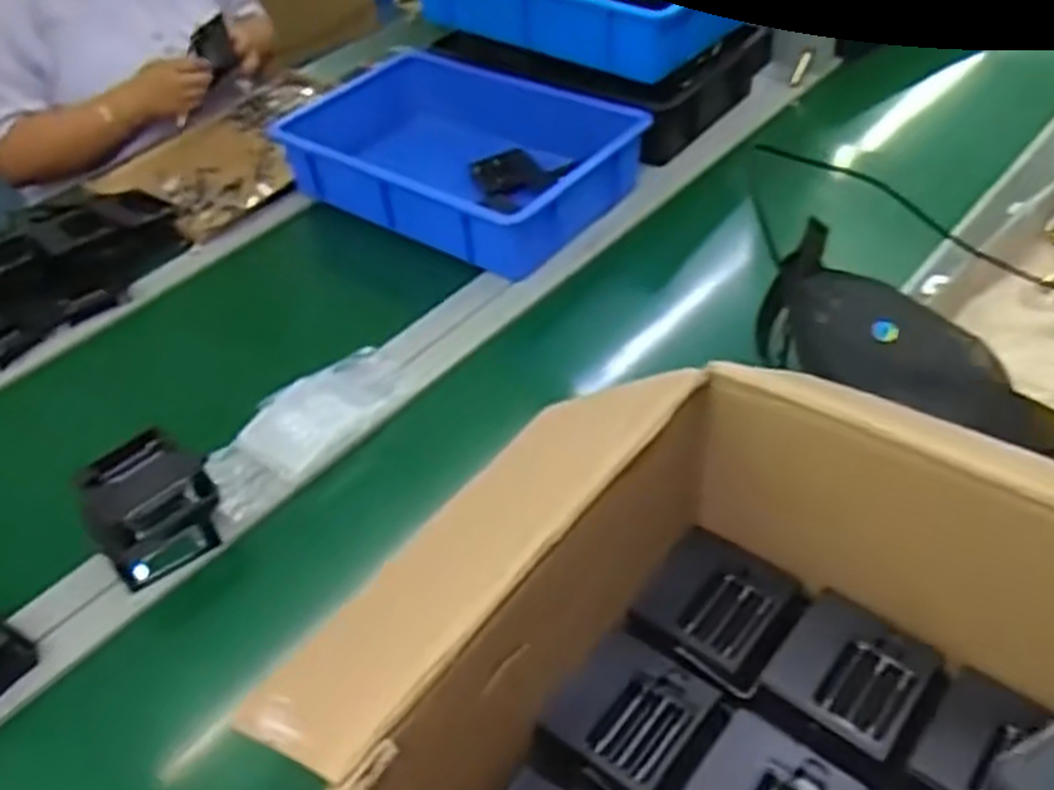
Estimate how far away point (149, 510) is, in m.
0.745
